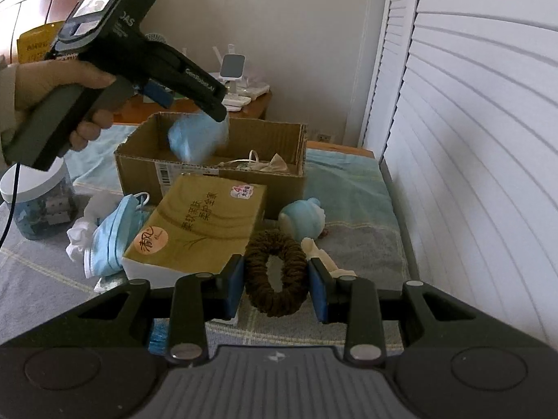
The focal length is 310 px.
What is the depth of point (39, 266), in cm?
25.6
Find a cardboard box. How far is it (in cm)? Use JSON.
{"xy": [147, 166], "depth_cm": 32.5}
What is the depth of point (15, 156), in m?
0.152
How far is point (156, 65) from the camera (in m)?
0.207
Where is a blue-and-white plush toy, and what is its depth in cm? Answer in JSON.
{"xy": [302, 219], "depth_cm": 30.3}
